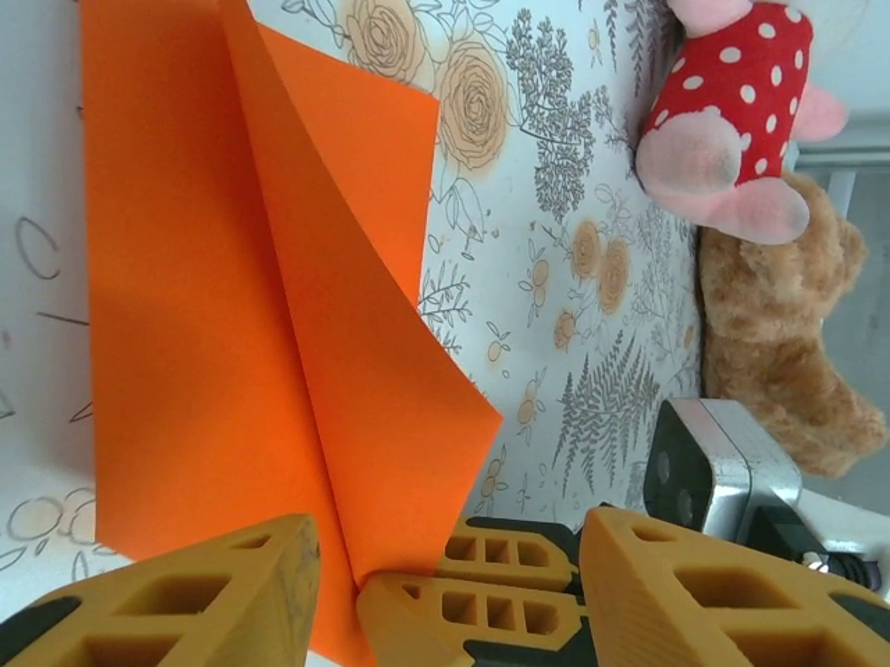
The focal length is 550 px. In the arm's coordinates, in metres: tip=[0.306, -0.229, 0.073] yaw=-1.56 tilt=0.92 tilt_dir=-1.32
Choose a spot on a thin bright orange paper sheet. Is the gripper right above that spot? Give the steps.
Thin bright orange paper sheet: at (273, 378)
Spot straight below the gripper: (262, 450)
Gap right in the picture: about 0.005 m
Gap up in the picture: about 0.016 m
Picture right, in the arm's axes = (cos(yaw), sin(yaw)) = (cos(-1.56), sin(-1.56)) = (0.011, -1.000)
Picture up, in the arm's axes = (-sin(yaw), cos(yaw)) = (1.000, 0.011)
Move = gap right * picture right + gap up * picture up = 0.005 * (0.011, -1.000) + 0.016 * (1.000, 0.011) = (0.016, -0.005) m
Target = tip + move = (0.306, -0.229) + (0.016, -0.005) = (0.322, -0.234) m
Length of the move = sqrt(0.016^2 + (-0.005)^2) = 0.017 m
Lined up (within 0.02 m)? 0.017 < 0.02, so yes
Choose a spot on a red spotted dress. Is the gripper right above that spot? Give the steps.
Red spotted dress: at (743, 72)
Spot straight below the gripper: (262, 450)
Gap right in the picture: about 0.231 m
Gap up in the picture: about 0.106 m
Picture right, in the arm's axes = (cos(yaw), sin(yaw)) = (cos(-1.56), sin(-1.56)) = (0.011, -1.000)
Picture up, in the arm's axes = (-sin(yaw), cos(yaw)) = (1.000, 0.011)
Move = gap right * picture right + gap up * picture up = 0.231 * (0.011, -1.000) + 0.106 * (1.000, 0.011) = (0.109, -0.230) m
Target = tip + move = (0.306, -0.229) + (0.109, -0.230) = (0.415, -0.459) m
Length of the move = sqrt(0.109^2 + (-0.230)^2) = 0.255 m
Lined up (within 0.02 m)? 0.255 >= 0.02, so no
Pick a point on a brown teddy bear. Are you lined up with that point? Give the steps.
Brown teddy bear: at (768, 295)
Spot straight below the gripper: (262, 450)
Gap right in the picture: about 0.342 m
Gap up in the picture: about -0.014 m (as if seen from straight overhead; perspective puts the point's pixel above the landing spot)
Picture right, in the arm's axes = (cos(yaw), sin(yaw)) = (cos(-1.56), sin(-1.56)) = (0.011, -1.000)
Picture up, in the arm's axes = (-sin(yaw), cos(yaw)) = (1.000, 0.011)
Move = gap right * picture right + gap up * picture up = 0.342 * (0.011, -1.000) + (-0.014) * (1.000, 0.011) = (-0.010, -0.342) m
Target = tip + move = (0.306, -0.229) + (-0.010, -0.342) = (0.296, -0.571) m
Length of the move = sqrt((-0.010)^2 + (-0.342)^2) = 0.342 m
Lined up (within 0.02 m)? 0.342 >= 0.02, so no
